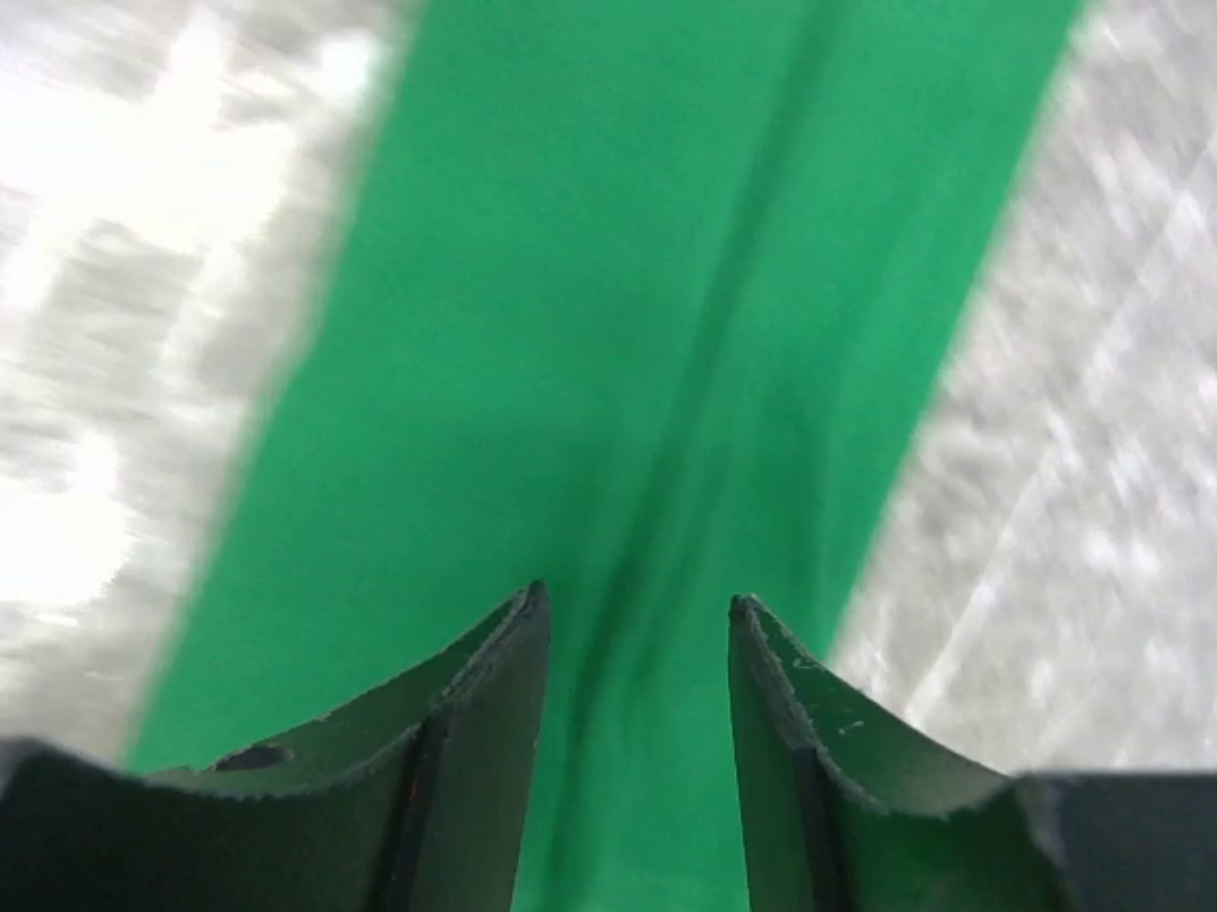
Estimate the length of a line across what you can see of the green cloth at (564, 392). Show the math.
Real span ~ 17.2 cm
Edge pixels: (324, 308), (881, 504)
Span in the image = sqrt((881 - 324)**2 + (504 - 308)**2) = 590 px
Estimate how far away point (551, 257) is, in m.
0.207
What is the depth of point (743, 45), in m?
0.216
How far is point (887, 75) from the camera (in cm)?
23.8
